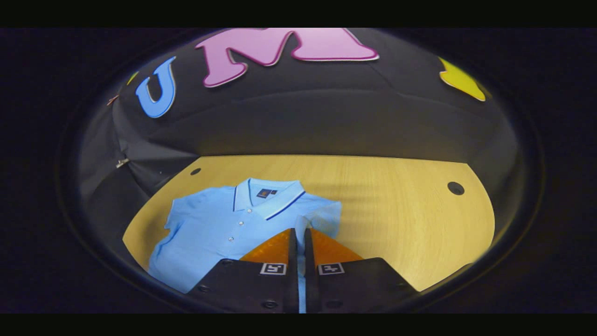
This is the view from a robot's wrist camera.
point-to-point distance the light blue polo shirt at pixel (214, 229)–the wooden table at pixel (397, 210) = 386 millimetres.
camera proximity the point at (217, 143) vs the light blue polo shirt at pixel (214, 229) = The light blue polo shirt at pixel (214, 229).
the point at (227, 139)–the point at (201, 192) distance = 224 millimetres.
